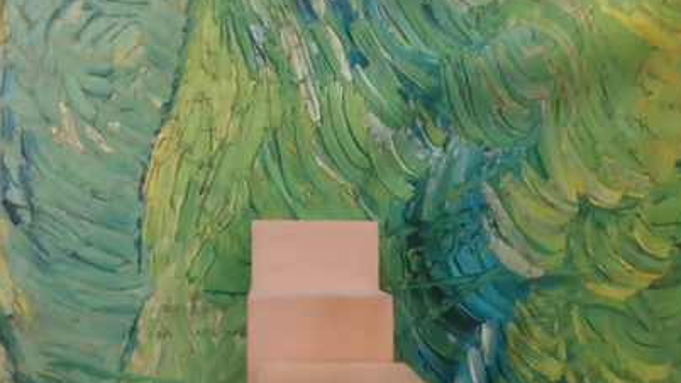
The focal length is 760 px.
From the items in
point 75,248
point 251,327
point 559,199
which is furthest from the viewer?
point 559,199

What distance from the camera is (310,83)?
42.2cm

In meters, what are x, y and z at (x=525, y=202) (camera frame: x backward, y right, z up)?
(-0.431, 0.105, -0.006)

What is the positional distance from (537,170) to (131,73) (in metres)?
0.230

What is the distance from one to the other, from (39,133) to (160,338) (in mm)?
125

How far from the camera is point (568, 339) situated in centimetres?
42.9

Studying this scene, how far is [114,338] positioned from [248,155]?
0.391 ft

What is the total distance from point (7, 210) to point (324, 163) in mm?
167

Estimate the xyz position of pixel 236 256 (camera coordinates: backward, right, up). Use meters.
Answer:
(-0.412, -0.056, -0.035)

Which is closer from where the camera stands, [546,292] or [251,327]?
[251,327]

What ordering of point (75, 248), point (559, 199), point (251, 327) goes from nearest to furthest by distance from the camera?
point (251, 327) → point (75, 248) → point (559, 199)

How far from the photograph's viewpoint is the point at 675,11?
44.4 cm

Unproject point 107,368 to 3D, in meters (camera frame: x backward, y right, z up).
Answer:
(-0.402, -0.122, -0.093)

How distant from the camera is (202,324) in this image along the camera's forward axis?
0.408m

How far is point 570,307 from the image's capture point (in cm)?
43.0

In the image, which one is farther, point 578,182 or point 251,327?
point 578,182

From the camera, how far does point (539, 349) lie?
1.400ft

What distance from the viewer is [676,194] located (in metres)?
0.440

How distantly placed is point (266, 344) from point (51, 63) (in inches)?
8.30

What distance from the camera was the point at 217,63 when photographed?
1.369 feet

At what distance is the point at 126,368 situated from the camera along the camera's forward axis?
403 millimetres

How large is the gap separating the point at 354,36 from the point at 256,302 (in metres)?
0.187

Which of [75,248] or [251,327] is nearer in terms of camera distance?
[251,327]
